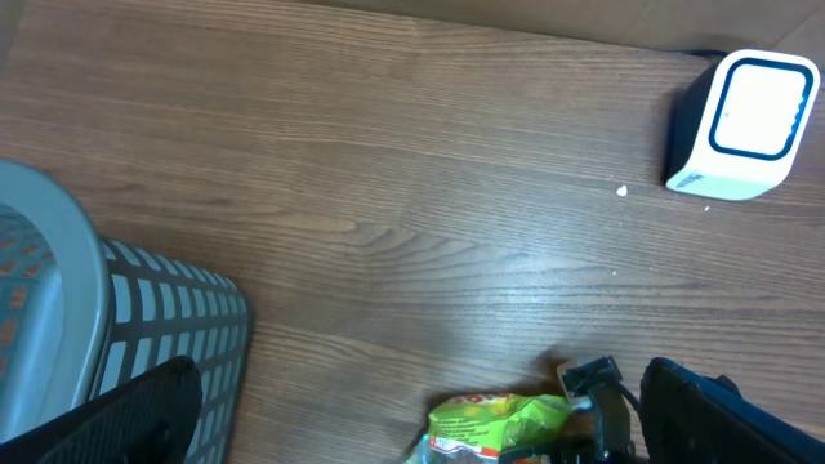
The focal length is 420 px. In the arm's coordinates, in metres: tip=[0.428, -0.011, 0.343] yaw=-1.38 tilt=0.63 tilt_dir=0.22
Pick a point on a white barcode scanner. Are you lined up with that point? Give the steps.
White barcode scanner: at (743, 111)
Going straight down, the gripper lands at: (420, 322)
Offset right in the image ≈ 0.294 m
Offset up in the image ≈ 0.196 m
Image right, in the arm's axes = (cos(yaw), sin(yaw)) = (cos(-1.38), sin(-1.38)) = (0.190, -0.982)
Image up, in the arm's axes = (-sin(yaw), cos(yaw)) = (0.982, 0.190)
Move = offset right × image right + offset up × image up = 0.294 × (0.190, -0.982) + 0.196 × (0.982, 0.190) = (0.248, -0.251) m
Goal = tip + move = (0.428, -0.011) + (0.248, -0.251) = (0.676, -0.262) m
Distance to move = √(0.248² + (-0.251)²) = 0.353 m
Lined up (within 0.02 m)? 0.353 ≥ 0.02, so no
